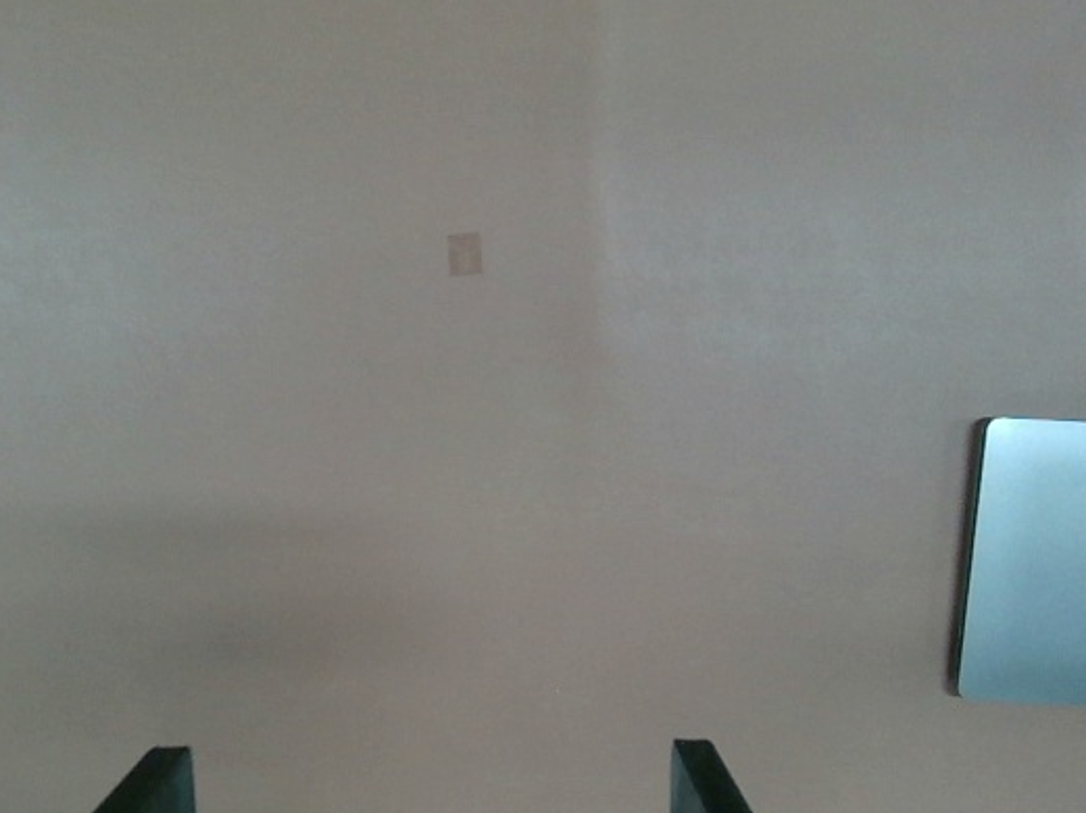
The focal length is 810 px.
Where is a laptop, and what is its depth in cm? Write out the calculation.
Location: (1062, 561)
Edge pixels: (1049, 702), (1064, 421)
Apparent size = √((1064 − 1049)² + (702 − 421)²) = 281 px
True size ≈ 20.9 cm
Depth = focal length × true size / apparent size = 810 × 20.9 / 281 = 60.2 cm
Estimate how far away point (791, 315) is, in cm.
57.6
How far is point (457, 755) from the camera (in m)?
0.614
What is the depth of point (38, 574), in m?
0.609
